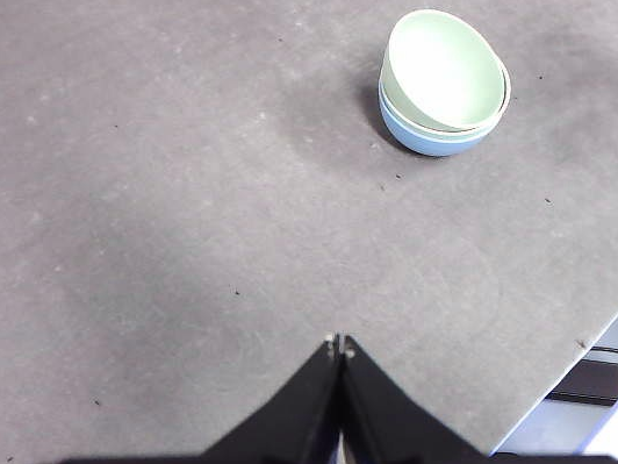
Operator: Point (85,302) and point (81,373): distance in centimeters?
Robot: 6.6
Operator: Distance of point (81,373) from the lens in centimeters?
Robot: 46.8
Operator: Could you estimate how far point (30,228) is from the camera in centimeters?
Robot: 53.6
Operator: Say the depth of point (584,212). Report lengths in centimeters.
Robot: 57.3
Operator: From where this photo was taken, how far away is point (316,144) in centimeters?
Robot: 60.3
